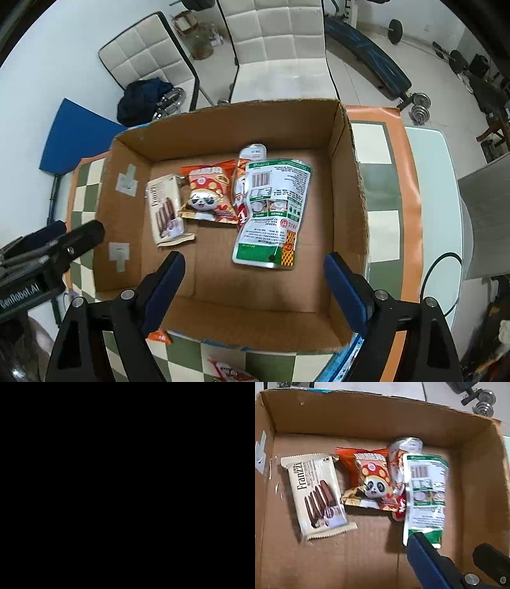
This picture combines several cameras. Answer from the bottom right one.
How far is it from point (277, 432) over to the stiffer wafer pack at (316, 495), in meters? Answer in a sentence. Going straight from point (277, 432) to the stiffer wafer pack at (316, 495) covers 0.121 meters.
distance from camera to the stiffer wafer pack at (316, 495), in meters? Answer in a sentence. Measured from the camera, the stiffer wafer pack at (316, 495) is 0.261 meters away.
depth of point (277, 432)
(in meters) Answer in a sentence. Relative to the camera, point (277, 432) sits at a depth of 0.288 meters.
Depth estimate for point (439, 536), please. (in meters) Answer in a sentence. Point (439, 536) is at a depth of 0.295 meters.
Now find how far point (301, 448) is from point (326, 569). (in meters) Answer in a sentence. The real-world distance between point (326, 569) and point (301, 448) is approximately 0.178 meters.
Depth estimate for point (362, 509), please. (in meters) Answer in a sentence. From the viewpoint of this photo, point (362, 509) is 0.308 meters away.
How far away from the viewer does point (301, 448) sit, in meters? Answer in a sentence. Relative to the camera, point (301, 448) sits at a depth of 0.296 meters.
